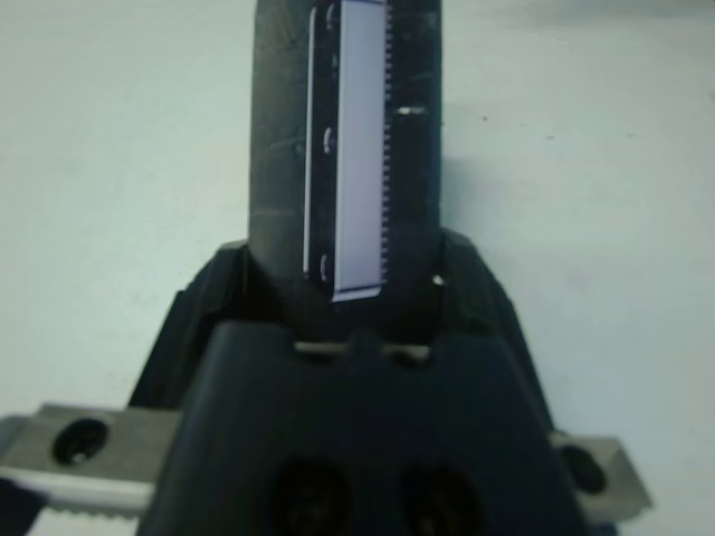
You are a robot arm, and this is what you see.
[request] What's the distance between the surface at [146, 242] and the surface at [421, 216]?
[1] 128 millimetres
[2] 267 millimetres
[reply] 1
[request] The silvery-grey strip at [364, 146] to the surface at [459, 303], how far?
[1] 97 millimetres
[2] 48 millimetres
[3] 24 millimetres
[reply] 2
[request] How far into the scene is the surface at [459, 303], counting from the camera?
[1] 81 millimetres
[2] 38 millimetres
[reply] 1
